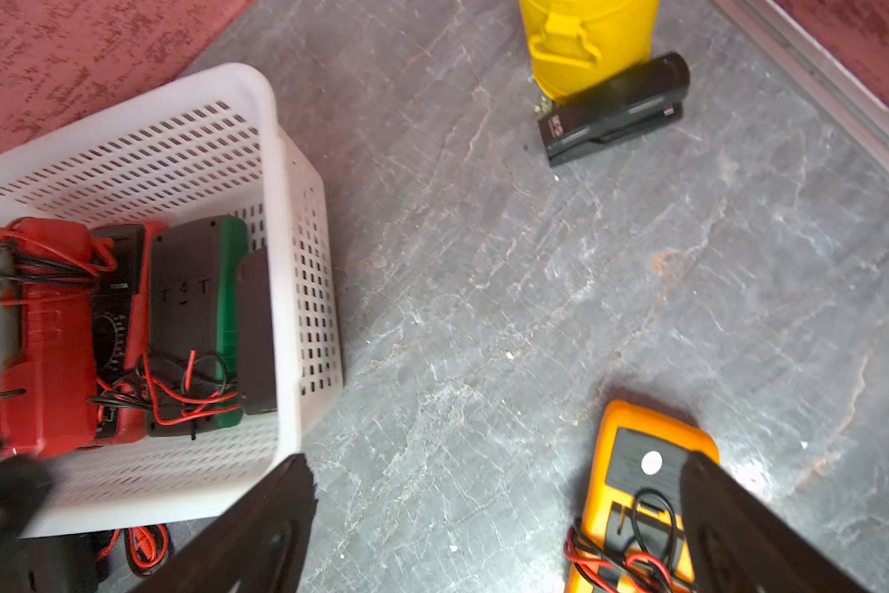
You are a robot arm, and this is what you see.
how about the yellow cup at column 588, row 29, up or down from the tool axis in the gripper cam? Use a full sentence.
To face the yellow cup at column 588, row 29 head-on, the arm should shift in its camera frame up.
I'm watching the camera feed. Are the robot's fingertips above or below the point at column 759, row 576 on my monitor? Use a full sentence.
The robot's fingertips appear above the point at column 759, row 576 in the photo.
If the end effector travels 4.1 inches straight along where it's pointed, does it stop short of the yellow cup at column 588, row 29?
yes
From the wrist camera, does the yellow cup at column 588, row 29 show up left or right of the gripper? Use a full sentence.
The yellow cup at column 588, row 29 is positioned to the gripper's right.
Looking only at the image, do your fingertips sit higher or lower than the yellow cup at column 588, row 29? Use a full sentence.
In the image, the fingertips appear lower than the yellow cup at column 588, row 29.
